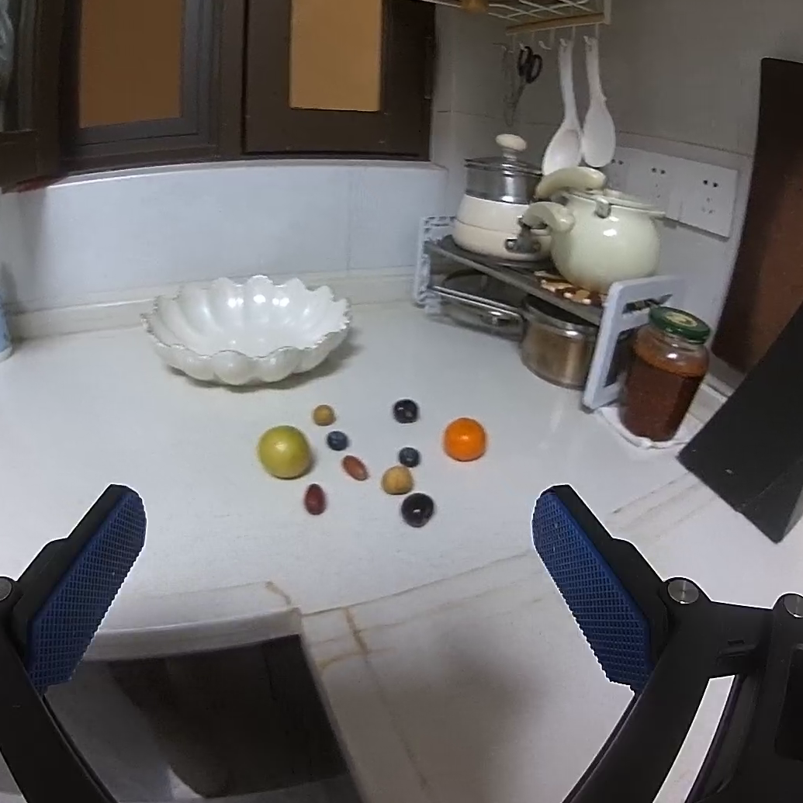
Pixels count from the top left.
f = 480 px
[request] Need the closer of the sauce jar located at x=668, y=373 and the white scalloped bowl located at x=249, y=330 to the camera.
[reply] Between the white scalloped bowl located at x=249, y=330 and the sauce jar located at x=668, y=373, the nearer to the camera turns out to be the sauce jar.
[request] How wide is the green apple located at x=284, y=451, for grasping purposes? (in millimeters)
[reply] The width across the green apple located at x=284, y=451 works out to 48 mm.
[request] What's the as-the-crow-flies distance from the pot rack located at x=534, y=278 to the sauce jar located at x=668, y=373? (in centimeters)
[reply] In the real scene, the pot rack located at x=534, y=278 and the sauce jar located at x=668, y=373 are separated by 23.9 cm, point to point.
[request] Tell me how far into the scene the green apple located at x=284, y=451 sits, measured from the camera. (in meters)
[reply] Looking through the camera, the green apple located at x=284, y=451 is about 0.420 m away.
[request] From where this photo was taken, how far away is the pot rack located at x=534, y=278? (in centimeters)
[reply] The pot rack located at x=534, y=278 lies at roughly 62.1 cm from the camera.
